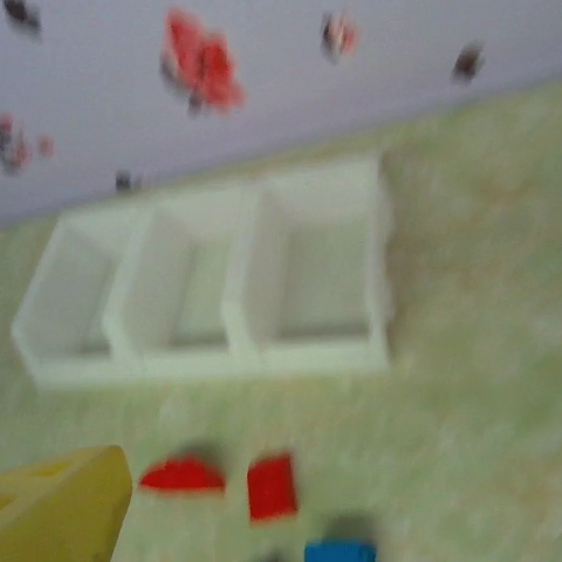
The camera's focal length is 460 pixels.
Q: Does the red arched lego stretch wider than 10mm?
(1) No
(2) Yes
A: (2)
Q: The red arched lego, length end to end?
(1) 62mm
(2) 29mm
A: (1)
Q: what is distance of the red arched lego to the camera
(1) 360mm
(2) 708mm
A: (1)
